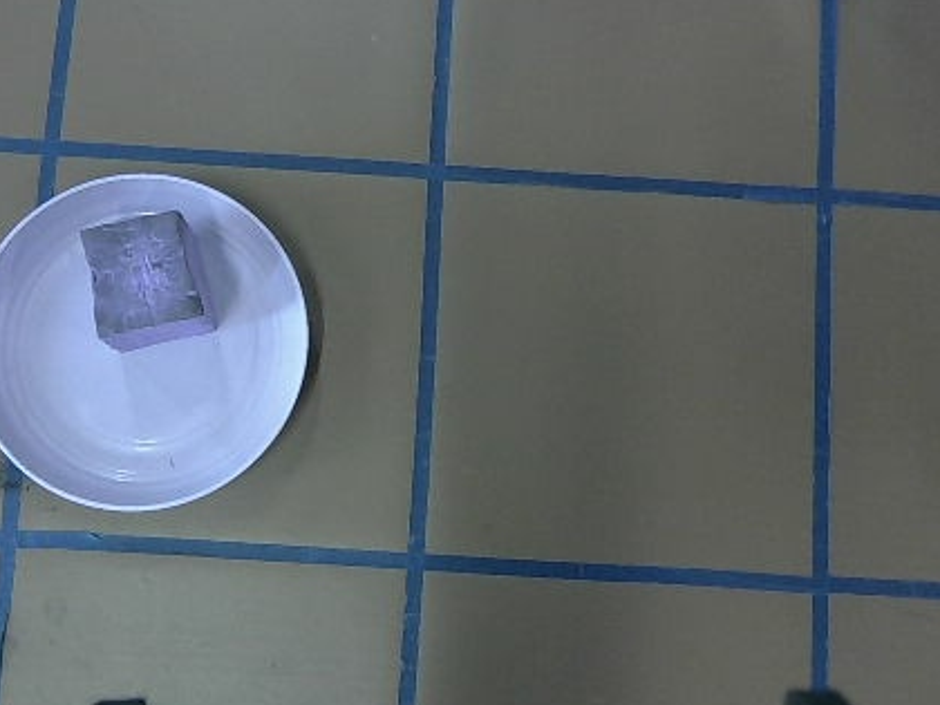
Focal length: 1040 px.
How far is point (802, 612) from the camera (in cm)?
61.3
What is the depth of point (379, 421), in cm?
62.6
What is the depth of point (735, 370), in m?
0.63
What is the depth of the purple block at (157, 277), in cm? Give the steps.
True size ≈ 5.8 cm
Edges: (94, 292), (199, 268)
Apparent size = √((199 - 94)² + (292 - 268)²) = 108 px
Distance from the camera = focal length × true size / apparent size = 1040 × 5.8 / 108 = 55.9 cm
